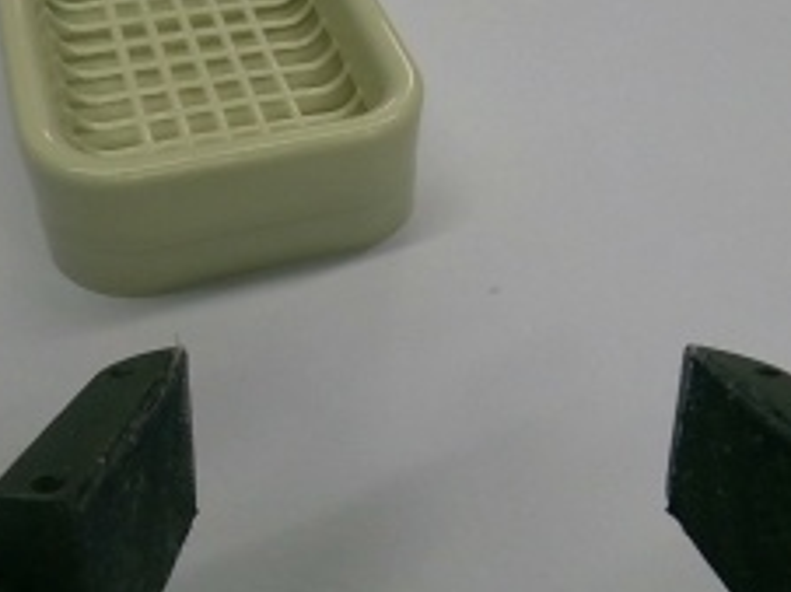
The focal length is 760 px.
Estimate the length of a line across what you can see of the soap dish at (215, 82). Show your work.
True size ~ 8.0 cm
Opposite edges: (15, 113), (418, 113)
Apparent size = 418 - 15 = 403 px
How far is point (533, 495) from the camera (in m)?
0.146
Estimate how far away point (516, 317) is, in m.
0.169
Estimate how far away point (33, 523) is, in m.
0.066
